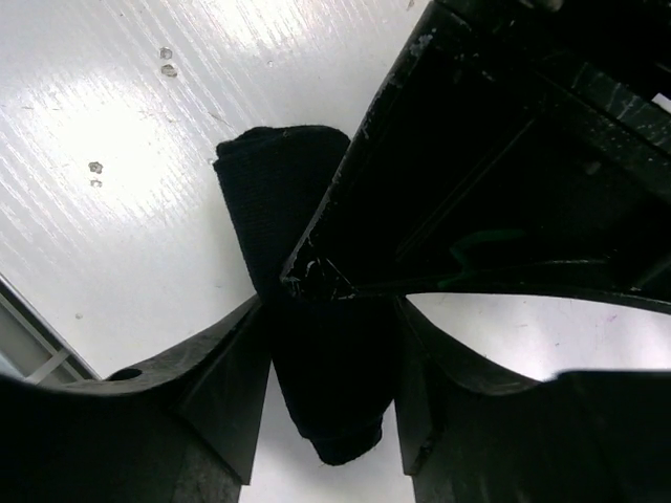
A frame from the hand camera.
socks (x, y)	278,189
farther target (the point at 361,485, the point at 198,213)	the point at 361,485
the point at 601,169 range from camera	0.074 metres
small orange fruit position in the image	no small orange fruit in this image
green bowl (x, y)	green bowl not found
